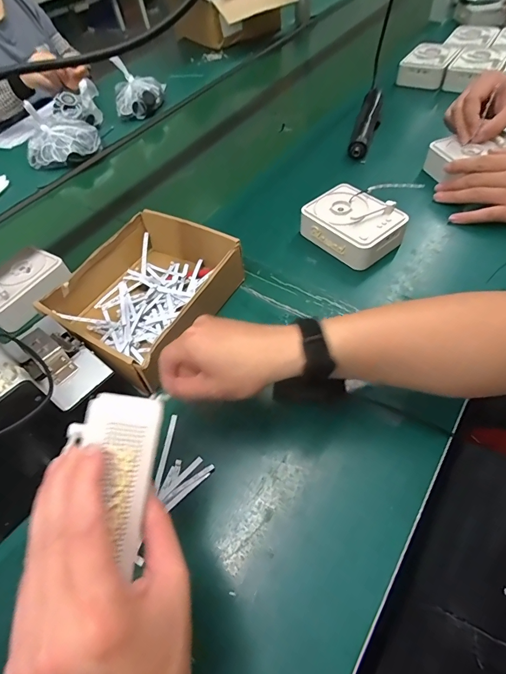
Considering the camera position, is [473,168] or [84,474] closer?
[84,474]

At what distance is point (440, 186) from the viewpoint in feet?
1.935

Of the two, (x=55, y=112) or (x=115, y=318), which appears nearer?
(x=115, y=318)

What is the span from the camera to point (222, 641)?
11.64 inches

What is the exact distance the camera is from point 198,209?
1.198 meters

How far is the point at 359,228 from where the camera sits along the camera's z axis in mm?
498

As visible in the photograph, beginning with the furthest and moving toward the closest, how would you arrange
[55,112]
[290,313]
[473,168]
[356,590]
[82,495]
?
[55,112]
[473,168]
[290,313]
[356,590]
[82,495]

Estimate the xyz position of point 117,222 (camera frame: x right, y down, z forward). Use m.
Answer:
(-0.448, -0.380, 1.175)

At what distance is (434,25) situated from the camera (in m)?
1.072

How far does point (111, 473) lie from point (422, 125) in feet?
3.423

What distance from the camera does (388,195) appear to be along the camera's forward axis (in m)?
0.539

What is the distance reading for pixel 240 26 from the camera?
1091 millimetres

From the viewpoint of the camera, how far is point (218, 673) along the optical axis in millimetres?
284

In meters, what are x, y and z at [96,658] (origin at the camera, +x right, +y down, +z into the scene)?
(-0.073, 0.147, 0.170)

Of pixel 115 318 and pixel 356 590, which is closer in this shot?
pixel 356 590

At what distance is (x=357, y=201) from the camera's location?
0.530 meters

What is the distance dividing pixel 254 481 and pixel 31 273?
438mm

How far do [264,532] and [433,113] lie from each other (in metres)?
0.962

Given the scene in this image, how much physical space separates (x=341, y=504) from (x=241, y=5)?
52.51 inches

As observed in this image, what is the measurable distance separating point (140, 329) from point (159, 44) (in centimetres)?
141.2

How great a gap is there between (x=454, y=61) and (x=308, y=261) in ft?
2.068

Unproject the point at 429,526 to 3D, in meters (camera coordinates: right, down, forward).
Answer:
(0.203, 0.218, 0.440)

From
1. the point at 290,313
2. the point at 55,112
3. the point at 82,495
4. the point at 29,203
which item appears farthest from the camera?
the point at 55,112
